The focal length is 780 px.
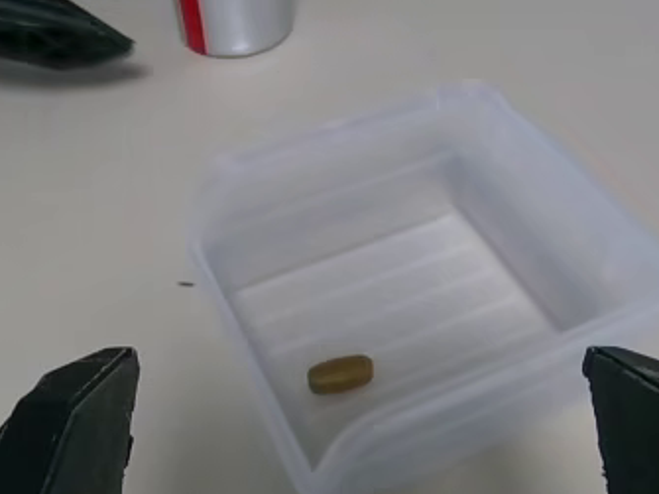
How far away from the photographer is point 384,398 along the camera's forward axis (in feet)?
0.686

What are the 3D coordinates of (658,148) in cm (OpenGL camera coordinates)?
(11.5, 3.4, -28.0)

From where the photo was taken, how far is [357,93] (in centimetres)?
30.9

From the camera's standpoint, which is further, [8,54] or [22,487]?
[8,54]

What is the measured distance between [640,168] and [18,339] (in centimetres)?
21.0

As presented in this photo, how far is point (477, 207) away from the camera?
0.251 m

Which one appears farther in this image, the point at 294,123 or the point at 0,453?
the point at 294,123

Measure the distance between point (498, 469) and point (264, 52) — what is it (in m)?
0.206

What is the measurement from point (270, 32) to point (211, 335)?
154 mm

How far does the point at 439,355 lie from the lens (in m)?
0.219

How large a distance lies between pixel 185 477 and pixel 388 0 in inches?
9.65

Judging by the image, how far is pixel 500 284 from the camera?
23.8 centimetres

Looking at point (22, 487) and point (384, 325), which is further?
point (384, 325)

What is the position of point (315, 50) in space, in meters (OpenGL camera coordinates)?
(-0.006, 0.081, -0.333)

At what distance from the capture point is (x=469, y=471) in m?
0.197

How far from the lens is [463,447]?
201mm

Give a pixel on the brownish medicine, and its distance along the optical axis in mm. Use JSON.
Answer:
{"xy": [341, 374], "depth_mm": 208}

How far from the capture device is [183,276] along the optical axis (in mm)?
242
